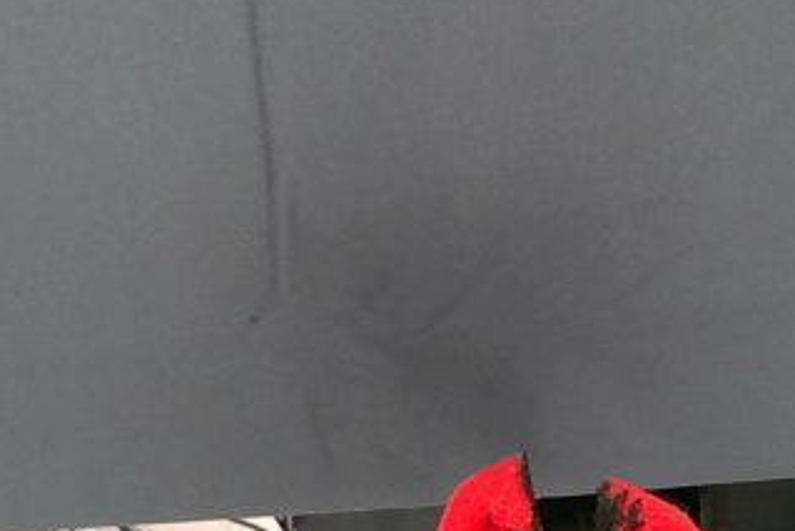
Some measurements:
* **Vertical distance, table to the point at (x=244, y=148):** 0.0 cm
